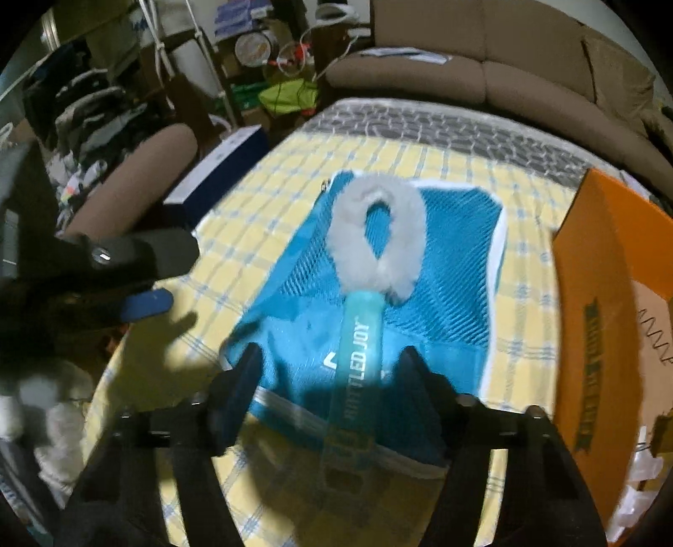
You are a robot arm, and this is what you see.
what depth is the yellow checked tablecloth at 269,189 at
28.4 centimetres or so.

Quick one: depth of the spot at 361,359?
That's 13.6 centimetres.

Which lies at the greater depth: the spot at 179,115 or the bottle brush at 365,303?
The spot at 179,115 is the more distant one.

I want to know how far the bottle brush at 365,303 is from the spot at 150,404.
Best guess: 20.0 centimetres.

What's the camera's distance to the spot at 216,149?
About 70.6 centimetres from the camera.

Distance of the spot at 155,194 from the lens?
Around 56.9 centimetres.

